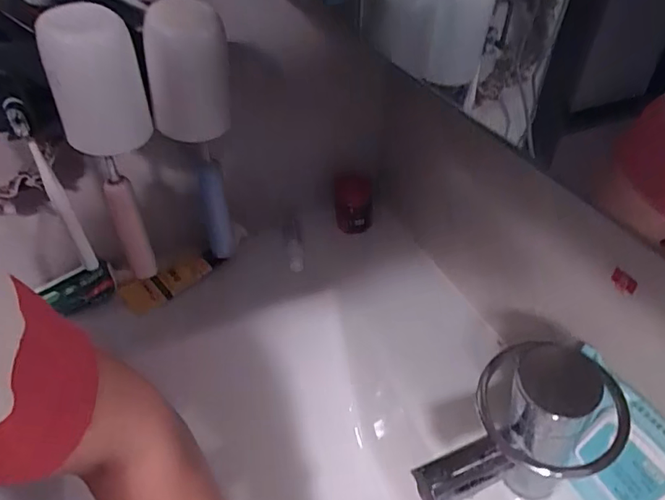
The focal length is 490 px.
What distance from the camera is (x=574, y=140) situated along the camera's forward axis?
0.875m

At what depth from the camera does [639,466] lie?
37.5cm

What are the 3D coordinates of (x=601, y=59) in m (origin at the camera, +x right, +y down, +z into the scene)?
(0.426, -0.302, 0.782)

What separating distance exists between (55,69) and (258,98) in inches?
14.59

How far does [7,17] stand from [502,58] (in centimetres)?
55.7

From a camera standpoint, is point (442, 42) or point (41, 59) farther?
point (442, 42)

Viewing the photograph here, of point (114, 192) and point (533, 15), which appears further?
point (533, 15)

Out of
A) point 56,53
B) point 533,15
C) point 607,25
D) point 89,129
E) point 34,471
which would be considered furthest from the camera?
point 607,25

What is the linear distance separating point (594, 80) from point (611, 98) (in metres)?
0.066

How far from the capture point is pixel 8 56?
395 mm

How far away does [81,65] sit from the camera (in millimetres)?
358

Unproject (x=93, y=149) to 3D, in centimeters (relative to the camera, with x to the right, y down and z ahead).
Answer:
(-20.3, -8.5, 41.9)

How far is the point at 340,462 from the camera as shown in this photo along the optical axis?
58.6cm

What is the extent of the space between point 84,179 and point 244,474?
1.270 feet

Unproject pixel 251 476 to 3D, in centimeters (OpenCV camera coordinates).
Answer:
(-9.6, 27.0, 59.0)

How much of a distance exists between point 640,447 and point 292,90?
0.519 metres

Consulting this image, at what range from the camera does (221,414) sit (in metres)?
0.594

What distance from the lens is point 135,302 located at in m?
0.604

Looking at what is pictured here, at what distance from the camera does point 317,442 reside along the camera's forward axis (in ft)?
1.937

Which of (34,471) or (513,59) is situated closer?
(34,471)

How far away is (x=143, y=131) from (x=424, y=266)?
0.424 meters

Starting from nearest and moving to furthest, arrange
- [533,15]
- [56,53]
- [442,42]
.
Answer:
[56,53] → [442,42] → [533,15]

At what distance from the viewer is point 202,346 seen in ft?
1.912
